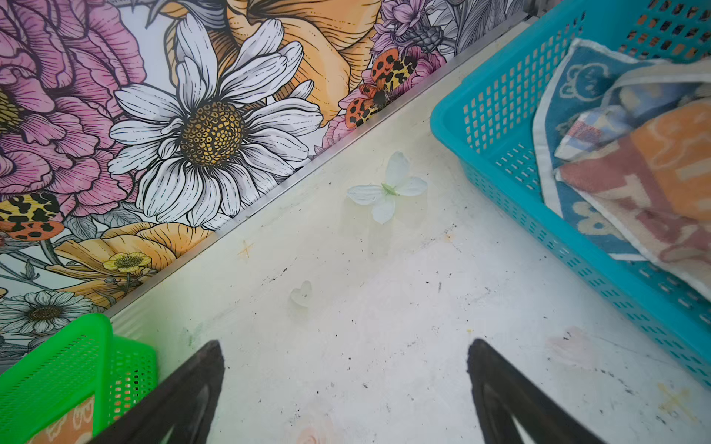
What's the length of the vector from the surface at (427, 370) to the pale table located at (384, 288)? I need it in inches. About 3.7 in.
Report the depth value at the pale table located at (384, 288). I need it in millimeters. About 314 mm.
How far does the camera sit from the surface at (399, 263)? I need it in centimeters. About 32.0 cm.
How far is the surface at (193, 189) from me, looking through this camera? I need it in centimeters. About 40.7 cm.
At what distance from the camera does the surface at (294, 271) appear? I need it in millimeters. About 369 mm.
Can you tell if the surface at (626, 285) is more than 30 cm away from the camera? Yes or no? No.
